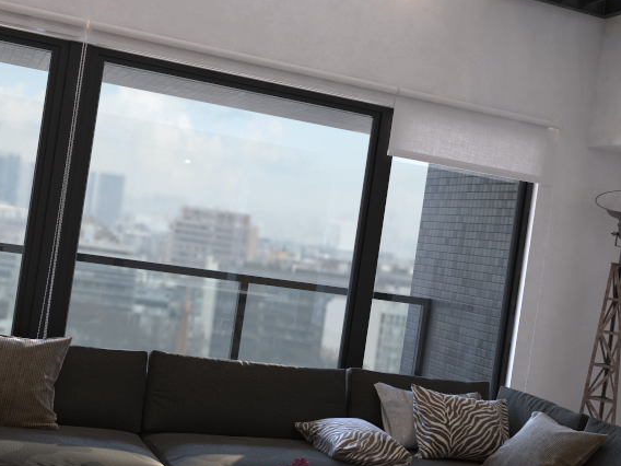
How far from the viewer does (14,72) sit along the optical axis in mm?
4565

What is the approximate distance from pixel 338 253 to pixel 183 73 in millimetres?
1232

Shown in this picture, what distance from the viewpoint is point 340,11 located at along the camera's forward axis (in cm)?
503

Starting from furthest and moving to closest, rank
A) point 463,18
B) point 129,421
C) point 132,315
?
point 463,18 > point 132,315 > point 129,421

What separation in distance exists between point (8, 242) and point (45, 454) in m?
1.42

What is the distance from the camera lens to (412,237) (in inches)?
209

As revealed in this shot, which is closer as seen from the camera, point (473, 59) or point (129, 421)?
point (129, 421)

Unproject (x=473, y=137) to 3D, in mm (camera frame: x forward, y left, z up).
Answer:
(5313, -897, 524)

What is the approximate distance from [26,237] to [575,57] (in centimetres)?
318

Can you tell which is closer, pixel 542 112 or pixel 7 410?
pixel 7 410

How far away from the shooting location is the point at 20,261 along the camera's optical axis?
460 centimetres

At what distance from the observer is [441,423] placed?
434 cm

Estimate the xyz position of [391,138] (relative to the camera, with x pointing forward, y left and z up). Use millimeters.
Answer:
(5142, -432, 501)

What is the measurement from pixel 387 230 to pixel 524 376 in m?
1.18

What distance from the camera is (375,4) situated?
5.10 m

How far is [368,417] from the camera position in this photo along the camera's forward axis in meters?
4.57

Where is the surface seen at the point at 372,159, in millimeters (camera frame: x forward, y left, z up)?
(5190, -331, 394)

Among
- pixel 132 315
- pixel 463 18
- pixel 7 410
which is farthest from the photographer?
pixel 463 18

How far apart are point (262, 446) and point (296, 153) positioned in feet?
5.39

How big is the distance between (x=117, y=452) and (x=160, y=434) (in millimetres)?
533

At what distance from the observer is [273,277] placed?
5.04 m

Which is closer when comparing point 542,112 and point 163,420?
point 163,420

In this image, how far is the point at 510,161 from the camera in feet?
17.7
